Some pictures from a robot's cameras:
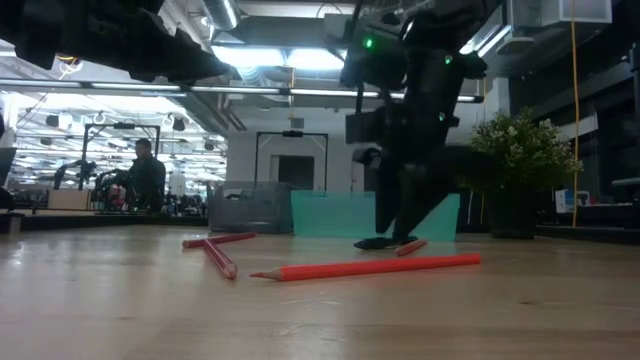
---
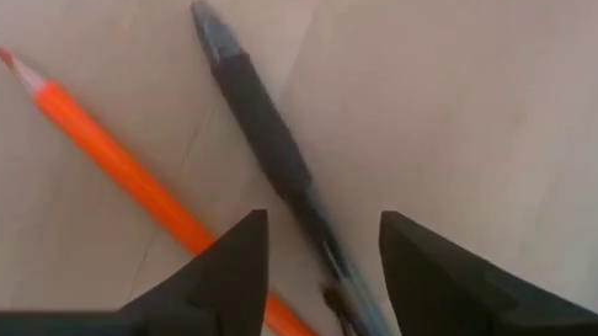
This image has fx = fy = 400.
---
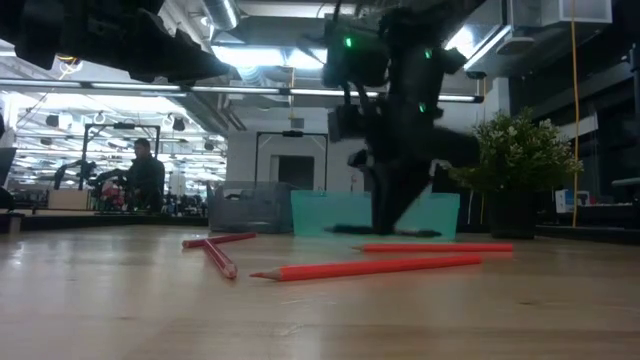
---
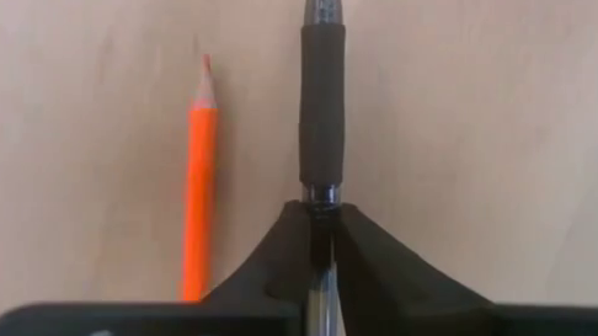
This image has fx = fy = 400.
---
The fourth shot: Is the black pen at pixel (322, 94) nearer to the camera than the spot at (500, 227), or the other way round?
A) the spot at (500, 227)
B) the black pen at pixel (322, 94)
B
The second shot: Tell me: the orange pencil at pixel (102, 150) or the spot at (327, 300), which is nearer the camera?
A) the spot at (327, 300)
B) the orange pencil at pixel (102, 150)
B
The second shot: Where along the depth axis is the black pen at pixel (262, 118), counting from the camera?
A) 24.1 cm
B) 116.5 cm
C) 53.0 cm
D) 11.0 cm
D
